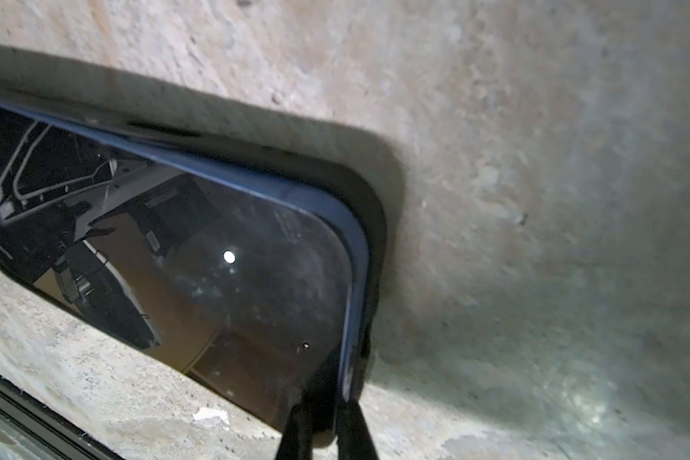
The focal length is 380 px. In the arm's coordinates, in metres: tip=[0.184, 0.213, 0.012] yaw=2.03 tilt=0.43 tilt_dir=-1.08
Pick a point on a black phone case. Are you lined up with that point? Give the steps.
Black phone case: at (376, 221)
Spot straight below the gripper: (340, 373)
Gap right in the image ≈ 0.008 m
Gap up in the image ≈ 0.050 m
Image right, in the arm's axes = (cos(yaw), sin(yaw)) = (cos(2.03), sin(2.03)) = (-0.443, 0.896)
Image up, in the arm's axes = (-sin(yaw), cos(yaw)) = (-0.896, -0.443)
Move = gap right × image right + gap up × image up = 0.008 × (-0.443, 0.896) + 0.050 × (-0.896, -0.443) = (-0.048, -0.015) m
Target = tip + move = (0.184, 0.213) + (-0.048, -0.015) = (0.136, 0.198) m
Distance to move = √((-0.048)² + (-0.015)²) = 0.050 m
Lined up (within 0.02 m)? 0.050 ≥ 0.02, so no
